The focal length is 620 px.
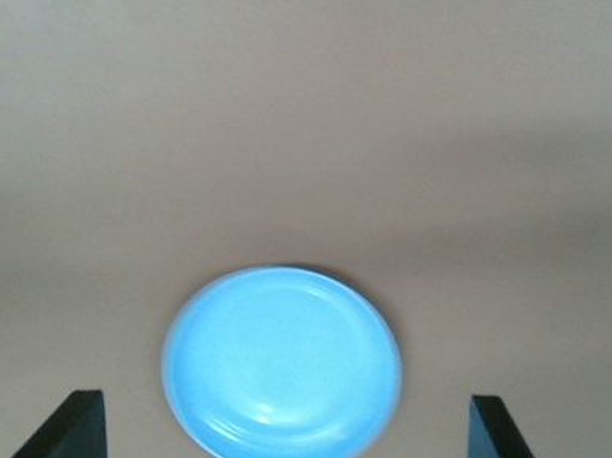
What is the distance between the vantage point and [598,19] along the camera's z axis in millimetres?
462

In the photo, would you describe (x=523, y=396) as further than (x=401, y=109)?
Yes

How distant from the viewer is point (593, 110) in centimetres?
48.2

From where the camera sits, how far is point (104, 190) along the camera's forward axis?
1.720 feet

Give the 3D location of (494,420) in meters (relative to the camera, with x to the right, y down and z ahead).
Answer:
(0.040, 0.041, 0.133)

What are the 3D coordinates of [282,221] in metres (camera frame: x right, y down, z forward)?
(-0.020, -0.007, 0.523)

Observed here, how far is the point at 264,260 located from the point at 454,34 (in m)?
0.244

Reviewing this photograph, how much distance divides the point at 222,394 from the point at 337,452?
0.374 feet

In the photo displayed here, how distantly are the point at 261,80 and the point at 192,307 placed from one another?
0.201m

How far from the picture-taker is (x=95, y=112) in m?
0.505

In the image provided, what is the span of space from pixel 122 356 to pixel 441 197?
315 mm

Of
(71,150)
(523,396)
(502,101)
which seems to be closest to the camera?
(502,101)

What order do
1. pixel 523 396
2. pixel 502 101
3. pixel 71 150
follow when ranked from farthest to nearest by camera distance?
1. pixel 523 396
2. pixel 71 150
3. pixel 502 101

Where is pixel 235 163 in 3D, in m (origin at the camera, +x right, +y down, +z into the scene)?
(-0.057, -0.055, 0.511)

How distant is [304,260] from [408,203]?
101 millimetres

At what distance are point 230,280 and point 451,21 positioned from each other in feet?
0.915

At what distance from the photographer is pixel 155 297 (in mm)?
550

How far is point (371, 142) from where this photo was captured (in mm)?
500

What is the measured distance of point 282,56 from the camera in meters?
0.483

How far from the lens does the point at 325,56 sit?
1.580 ft

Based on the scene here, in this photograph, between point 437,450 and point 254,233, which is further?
point 437,450

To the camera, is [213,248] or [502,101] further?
[213,248]

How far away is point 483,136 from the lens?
49.3 cm
